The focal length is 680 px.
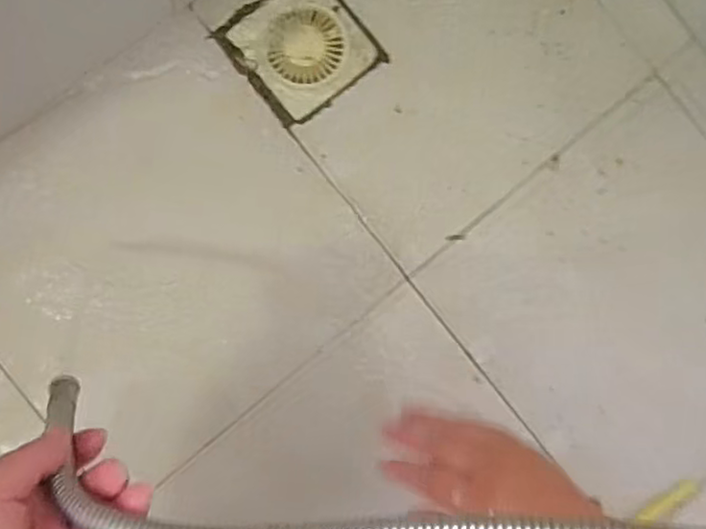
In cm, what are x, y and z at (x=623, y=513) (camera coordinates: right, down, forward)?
(22.6, 20.9, 59.4)

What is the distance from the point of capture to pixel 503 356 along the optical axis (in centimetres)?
60.0

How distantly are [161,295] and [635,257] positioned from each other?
0.42 m

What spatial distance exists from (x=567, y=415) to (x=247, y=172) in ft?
1.14

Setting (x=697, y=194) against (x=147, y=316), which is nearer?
(x=147, y=316)

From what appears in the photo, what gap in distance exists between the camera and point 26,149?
52.9 centimetres

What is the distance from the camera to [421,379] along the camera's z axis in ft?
1.90

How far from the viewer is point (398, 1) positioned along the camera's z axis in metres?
0.60

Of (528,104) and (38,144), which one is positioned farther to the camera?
(528,104)

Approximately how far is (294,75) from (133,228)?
0.19 meters

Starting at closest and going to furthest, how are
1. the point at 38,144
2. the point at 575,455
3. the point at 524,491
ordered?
the point at 524,491
the point at 38,144
the point at 575,455

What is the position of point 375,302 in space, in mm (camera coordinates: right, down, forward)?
(18, 32, 577)

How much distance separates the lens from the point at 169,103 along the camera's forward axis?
1.831ft

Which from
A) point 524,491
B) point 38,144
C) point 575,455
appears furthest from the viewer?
point 575,455

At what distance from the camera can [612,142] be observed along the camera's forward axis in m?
0.63

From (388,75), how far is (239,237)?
0.636 feet

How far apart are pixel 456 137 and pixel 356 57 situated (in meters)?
0.11

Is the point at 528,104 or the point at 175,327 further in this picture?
the point at 528,104

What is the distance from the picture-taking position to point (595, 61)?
62.6cm

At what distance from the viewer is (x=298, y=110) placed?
1.903ft

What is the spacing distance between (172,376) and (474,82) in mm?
363

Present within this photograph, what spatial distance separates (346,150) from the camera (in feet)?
1.92

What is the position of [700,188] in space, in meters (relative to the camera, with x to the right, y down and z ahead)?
(0.312, -0.069, 0.632)
